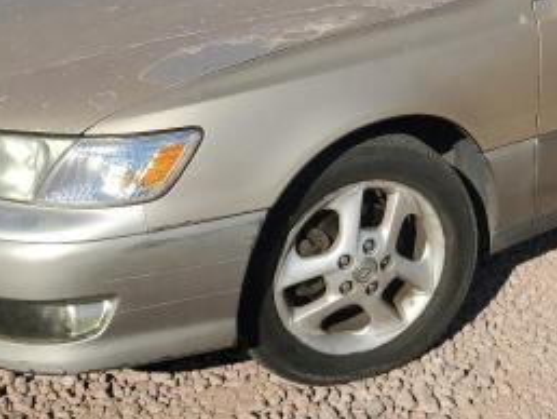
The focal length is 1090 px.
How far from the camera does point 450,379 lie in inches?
124

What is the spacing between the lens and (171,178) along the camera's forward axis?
259 centimetres

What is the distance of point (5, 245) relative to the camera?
2588 mm

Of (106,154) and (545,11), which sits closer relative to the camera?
(106,154)

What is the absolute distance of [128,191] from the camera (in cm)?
259

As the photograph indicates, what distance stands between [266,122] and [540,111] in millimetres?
939

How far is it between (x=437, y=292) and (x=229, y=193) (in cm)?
78

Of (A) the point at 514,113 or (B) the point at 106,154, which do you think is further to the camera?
(A) the point at 514,113

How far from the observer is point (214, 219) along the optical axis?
8.68ft

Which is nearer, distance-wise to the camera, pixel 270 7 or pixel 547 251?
pixel 270 7

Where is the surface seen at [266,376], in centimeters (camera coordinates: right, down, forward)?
(-3, 47, 317)

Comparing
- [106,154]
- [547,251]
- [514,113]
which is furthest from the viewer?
[547,251]

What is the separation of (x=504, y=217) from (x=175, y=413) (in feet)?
3.53

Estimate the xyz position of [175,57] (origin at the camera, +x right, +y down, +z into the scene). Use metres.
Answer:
(-0.26, -0.39, 2.79)

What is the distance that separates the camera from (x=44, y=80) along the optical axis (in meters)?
2.77

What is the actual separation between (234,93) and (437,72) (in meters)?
0.60

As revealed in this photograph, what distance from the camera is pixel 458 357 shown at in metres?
3.24

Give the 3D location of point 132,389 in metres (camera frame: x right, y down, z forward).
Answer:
(-0.39, 0.49, 3.13)

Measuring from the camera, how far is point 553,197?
10.9ft

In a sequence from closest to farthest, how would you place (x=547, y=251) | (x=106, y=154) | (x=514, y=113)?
(x=106, y=154) → (x=514, y=113) → (x=547, y=251)

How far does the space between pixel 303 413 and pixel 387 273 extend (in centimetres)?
43

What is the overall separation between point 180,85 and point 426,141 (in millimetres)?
766

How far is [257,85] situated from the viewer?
8.77 ft
